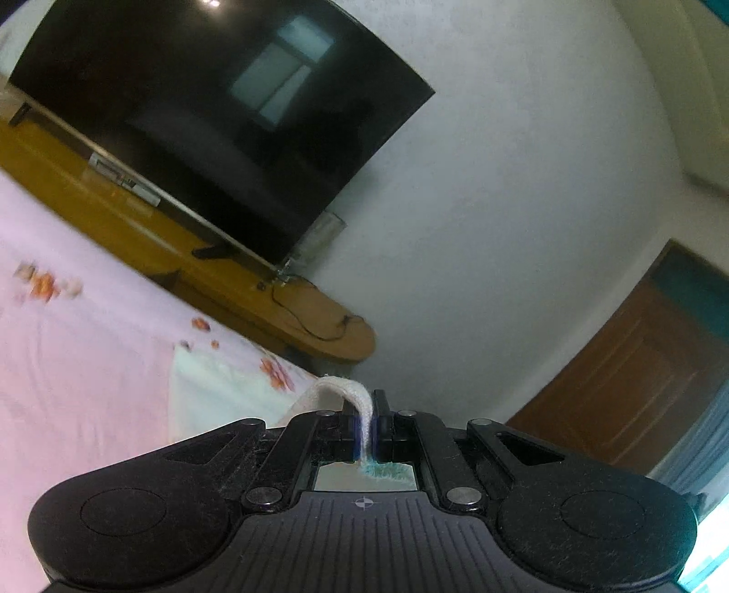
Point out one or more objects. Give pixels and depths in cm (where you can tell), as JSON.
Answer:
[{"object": "brown door", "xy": [638, 373], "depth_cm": 138.2}, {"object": "long wooden bench", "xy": [318, 314], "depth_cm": 108.9}, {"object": "large black TV", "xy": [205, 114], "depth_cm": 69.6}, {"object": "small white garment", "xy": [218, 392], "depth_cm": 39.0}, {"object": "pink floral bedsheet", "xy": [68, 365]}]

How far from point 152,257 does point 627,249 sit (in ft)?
7.329

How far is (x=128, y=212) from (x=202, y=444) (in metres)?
0.879

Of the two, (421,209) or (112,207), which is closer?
(112,207)

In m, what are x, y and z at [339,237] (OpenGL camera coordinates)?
(-0.095, 0.282, -1.221)

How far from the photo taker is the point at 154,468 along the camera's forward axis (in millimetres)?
62

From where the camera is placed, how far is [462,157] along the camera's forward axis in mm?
1167

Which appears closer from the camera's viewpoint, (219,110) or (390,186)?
(219,110)

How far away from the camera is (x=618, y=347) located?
60.79 inches

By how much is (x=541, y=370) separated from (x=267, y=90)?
1.957 metres

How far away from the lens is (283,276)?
1.108 metres

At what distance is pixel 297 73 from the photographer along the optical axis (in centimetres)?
70.2

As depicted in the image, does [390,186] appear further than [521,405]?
No

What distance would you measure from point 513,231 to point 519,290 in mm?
313

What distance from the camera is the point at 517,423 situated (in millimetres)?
1863

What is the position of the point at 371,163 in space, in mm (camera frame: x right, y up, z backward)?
(19, 527, -1110)

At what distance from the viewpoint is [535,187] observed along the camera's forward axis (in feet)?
4.232

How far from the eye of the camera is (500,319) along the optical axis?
160.1 cm
